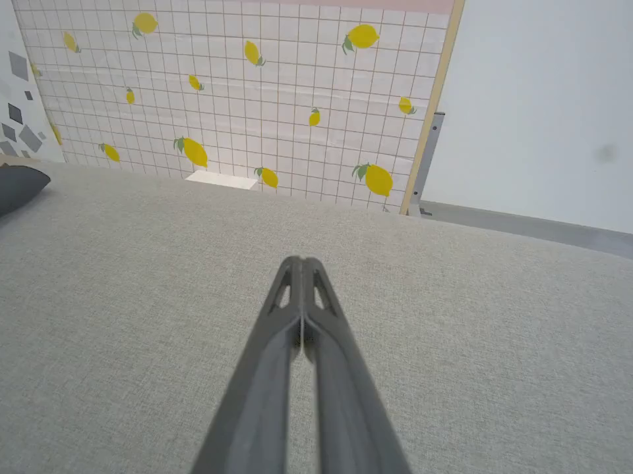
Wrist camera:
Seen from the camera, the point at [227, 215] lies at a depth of 0.41 m.
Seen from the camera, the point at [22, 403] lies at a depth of 0.20 m.
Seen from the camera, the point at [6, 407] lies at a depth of 0.20 m.
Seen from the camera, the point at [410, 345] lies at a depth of 0.27 m.
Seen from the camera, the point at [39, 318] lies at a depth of 0.25 m.
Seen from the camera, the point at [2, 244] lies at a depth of 0.33 m.
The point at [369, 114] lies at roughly 0.87 m from the camera.
